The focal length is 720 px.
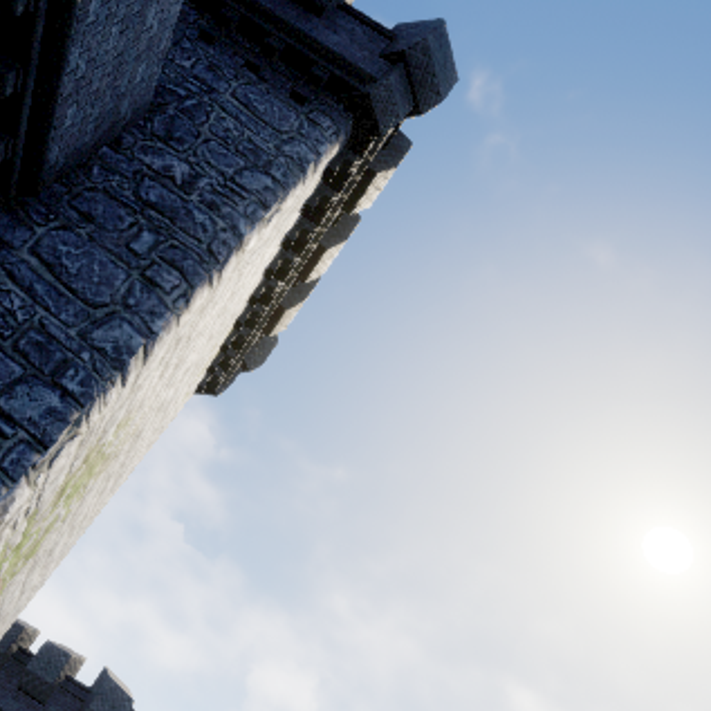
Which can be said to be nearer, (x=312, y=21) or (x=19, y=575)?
(x=19, y=575)

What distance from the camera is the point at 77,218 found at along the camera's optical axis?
860cm

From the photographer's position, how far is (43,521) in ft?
30.5

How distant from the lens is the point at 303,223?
14696 millimetres

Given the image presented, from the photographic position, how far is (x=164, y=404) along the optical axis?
1401cm

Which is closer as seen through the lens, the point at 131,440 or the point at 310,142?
the point at 310,142

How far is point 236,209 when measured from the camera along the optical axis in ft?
32.8

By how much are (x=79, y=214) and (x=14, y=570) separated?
5.03m

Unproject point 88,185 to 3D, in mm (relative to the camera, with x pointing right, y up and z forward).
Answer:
(-3599, 2288, 8966)

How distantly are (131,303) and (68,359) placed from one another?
3.65 ft

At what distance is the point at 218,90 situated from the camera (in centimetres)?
1132

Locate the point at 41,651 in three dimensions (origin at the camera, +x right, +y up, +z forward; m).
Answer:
(-12.54, -11.46, 28.68)

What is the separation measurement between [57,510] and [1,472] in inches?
130

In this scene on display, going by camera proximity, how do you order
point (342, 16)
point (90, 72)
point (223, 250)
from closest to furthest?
point (90, 72) < point (223, 250) < point (342, 16)

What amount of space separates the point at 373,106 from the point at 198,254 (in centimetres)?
515

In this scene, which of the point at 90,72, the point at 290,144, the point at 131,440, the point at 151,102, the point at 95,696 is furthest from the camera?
the point at 95,696

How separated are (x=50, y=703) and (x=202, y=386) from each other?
56.0 ft

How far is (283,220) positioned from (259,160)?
5.01 ft

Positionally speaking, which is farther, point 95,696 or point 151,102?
point 95,696

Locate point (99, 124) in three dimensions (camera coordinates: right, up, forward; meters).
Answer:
(-3.44, 3.10, 8.87)

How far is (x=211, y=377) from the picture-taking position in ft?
62.5

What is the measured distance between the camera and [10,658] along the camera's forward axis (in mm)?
28951

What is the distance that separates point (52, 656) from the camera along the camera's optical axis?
93.8 ft
